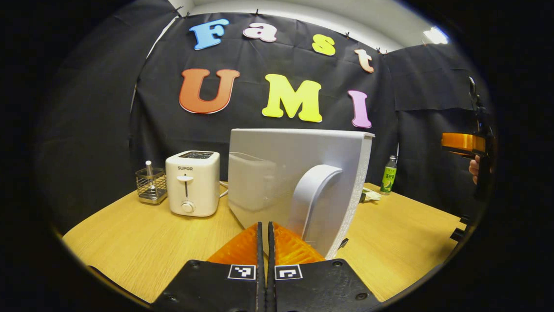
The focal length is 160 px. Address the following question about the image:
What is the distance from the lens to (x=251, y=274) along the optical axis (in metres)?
0.06

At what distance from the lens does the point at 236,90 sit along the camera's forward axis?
73.3 cm

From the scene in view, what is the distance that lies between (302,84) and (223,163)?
67.6cm

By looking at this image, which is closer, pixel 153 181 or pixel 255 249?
pixel 255 249

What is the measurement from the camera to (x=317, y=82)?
2.783 ft

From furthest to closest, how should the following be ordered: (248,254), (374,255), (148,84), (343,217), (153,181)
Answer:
(148,84)
(153,181)
(374,255)
(343,217)
(248,254)

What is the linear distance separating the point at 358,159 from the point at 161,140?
0.84 meters

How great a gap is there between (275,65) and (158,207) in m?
0.95

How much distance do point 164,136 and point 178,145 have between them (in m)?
0.10

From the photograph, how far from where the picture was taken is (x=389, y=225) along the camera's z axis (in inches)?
12.92

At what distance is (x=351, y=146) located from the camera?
0.12m

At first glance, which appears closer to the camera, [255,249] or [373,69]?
[255,249]

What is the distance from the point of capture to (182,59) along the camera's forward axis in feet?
2.00

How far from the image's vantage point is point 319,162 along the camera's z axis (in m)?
0.14

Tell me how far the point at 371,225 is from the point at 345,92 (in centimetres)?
90.3

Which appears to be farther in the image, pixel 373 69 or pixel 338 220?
pixel 373 69

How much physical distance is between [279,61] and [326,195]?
3.097 ft

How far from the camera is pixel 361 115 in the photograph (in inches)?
35.48

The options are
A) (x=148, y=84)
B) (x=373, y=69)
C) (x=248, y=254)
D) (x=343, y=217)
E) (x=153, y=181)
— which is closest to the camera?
(x=248, y=254)

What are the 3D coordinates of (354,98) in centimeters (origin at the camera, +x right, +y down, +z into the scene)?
(52.5, -43.2, 89.0)

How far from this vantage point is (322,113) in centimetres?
86.1

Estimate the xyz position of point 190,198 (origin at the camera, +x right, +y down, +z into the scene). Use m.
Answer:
(-0.196, 0.112, 0.306)

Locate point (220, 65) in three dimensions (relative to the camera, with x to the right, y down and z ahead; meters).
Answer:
(-0.308, -0.573, 0.691)
